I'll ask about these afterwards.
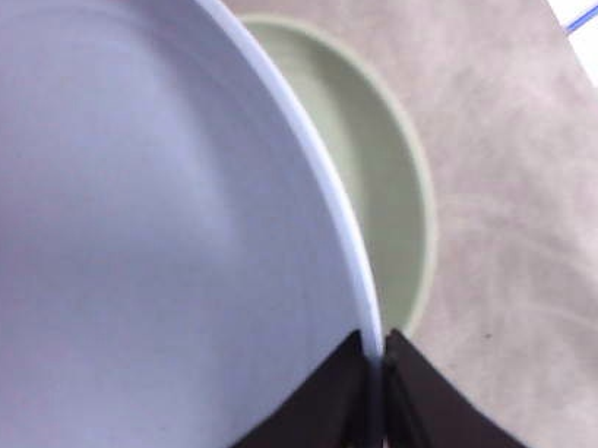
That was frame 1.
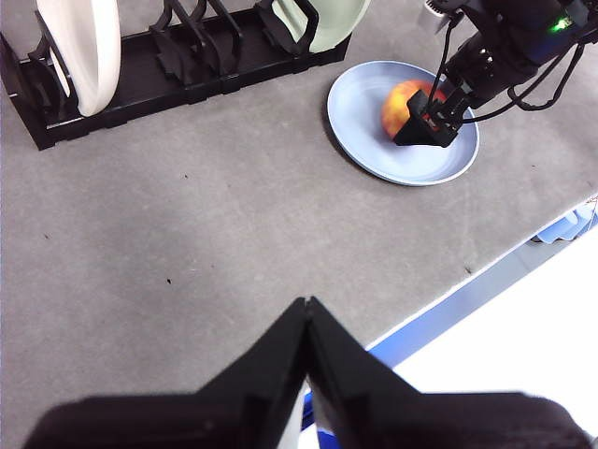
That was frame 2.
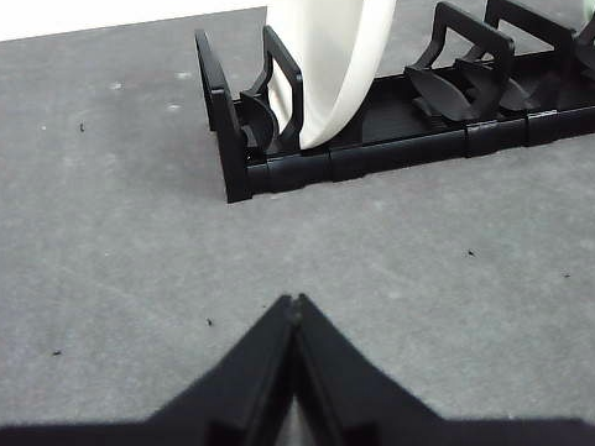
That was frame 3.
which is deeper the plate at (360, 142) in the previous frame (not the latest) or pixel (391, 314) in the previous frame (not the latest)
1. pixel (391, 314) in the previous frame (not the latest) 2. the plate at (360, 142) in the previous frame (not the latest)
2
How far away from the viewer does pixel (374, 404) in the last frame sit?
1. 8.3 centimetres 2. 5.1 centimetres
1
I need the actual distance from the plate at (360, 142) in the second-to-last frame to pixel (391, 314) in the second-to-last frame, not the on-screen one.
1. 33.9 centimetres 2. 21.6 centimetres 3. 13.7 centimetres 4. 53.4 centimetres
2
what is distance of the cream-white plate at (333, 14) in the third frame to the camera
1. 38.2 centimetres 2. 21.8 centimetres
1
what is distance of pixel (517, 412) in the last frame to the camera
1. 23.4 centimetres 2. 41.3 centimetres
1
